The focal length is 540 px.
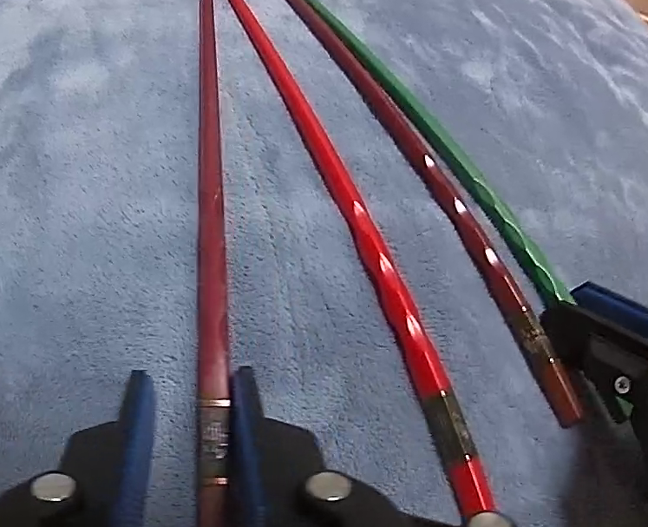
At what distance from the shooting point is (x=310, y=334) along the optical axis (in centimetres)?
13.7

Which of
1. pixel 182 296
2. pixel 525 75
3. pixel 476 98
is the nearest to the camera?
pixel 182 296

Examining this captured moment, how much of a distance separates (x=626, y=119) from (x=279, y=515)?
0.910 feet

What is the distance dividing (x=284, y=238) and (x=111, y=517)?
0.310ft

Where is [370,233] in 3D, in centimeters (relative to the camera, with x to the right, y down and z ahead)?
(1.4, -0.8, 15.4)

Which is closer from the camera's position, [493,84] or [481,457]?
[481,457]

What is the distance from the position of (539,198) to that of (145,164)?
0.471ft

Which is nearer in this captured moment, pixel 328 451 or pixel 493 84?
pixel 328 451

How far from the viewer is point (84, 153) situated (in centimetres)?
14.2

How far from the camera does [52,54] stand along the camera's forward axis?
0.159 metres

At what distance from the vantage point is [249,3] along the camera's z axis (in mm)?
205

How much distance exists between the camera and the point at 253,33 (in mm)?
191

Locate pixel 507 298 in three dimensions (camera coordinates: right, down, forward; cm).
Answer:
(5.9, 1.1, 16.2)

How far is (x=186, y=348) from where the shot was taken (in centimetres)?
12.5

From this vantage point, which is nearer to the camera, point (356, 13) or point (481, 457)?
point (481, 457)

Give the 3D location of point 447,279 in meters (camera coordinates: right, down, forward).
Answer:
(0.038, 0.005, 0.161)

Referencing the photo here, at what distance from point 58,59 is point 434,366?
15.6 centimetres

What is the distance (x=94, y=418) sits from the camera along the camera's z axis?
109 millimetres

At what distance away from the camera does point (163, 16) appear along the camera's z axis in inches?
7.29

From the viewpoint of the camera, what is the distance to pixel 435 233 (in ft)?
0.553

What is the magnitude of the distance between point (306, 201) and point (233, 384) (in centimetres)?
6.2

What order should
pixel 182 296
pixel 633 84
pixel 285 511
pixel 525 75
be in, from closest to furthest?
pixel 285 511 < pixel 182 296 < pixel 525 75 < pixel 633 84

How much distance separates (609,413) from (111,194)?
0.553 feet
